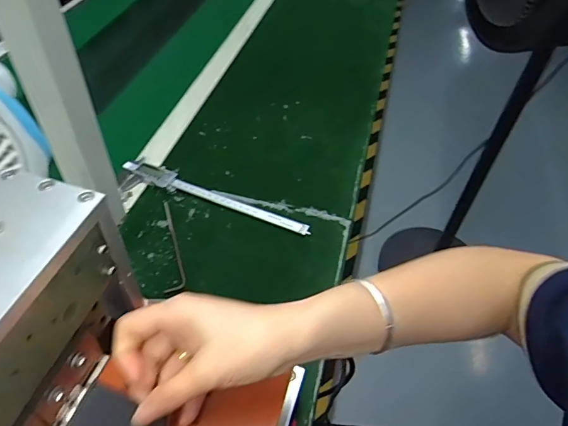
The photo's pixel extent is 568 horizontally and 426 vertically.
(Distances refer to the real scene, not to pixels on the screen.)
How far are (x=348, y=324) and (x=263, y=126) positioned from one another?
49.8cm

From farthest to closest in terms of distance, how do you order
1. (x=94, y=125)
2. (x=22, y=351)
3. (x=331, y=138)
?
(x=331, y=138) > (x=94, y=125) > (x=22, y=351)

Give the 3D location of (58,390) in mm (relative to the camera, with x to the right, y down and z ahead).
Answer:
(-151, 119, 287)

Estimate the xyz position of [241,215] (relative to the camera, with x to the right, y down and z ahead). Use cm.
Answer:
(-5.8, 0.4, 59.4)

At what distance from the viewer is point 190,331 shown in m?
0.280

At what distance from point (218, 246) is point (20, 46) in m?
0.307

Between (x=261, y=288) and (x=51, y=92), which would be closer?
(x=51, y=92)

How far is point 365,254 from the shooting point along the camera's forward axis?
4.780ft

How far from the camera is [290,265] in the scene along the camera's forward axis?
546 millimetres

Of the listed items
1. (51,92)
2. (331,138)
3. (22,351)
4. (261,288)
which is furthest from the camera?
(331,138)

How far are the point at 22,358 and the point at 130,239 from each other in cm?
32.2

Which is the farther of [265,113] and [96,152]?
[265,113]

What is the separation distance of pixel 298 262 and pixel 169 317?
0.280m

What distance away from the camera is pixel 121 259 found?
32.1 centimetres

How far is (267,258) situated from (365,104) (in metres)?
0.359

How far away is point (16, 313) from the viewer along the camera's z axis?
229mm

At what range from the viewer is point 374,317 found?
0.303 meters

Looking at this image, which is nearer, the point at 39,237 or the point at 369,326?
the point at 39,237

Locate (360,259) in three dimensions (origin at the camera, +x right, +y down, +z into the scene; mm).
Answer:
(253, 156, 1461)

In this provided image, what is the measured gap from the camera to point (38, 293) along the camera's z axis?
23.9cm

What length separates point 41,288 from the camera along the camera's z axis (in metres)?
0.240

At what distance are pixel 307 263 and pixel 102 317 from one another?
0.889 feet

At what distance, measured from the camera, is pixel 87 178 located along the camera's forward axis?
19.02 inches
